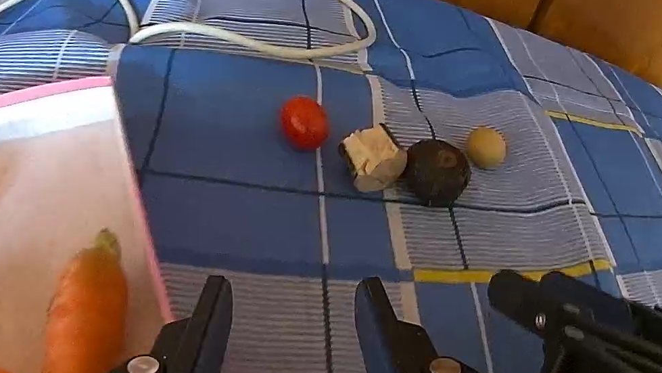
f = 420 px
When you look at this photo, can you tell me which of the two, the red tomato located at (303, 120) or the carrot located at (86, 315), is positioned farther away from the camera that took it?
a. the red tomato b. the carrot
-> a
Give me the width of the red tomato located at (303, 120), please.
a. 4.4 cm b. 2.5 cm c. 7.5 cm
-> b
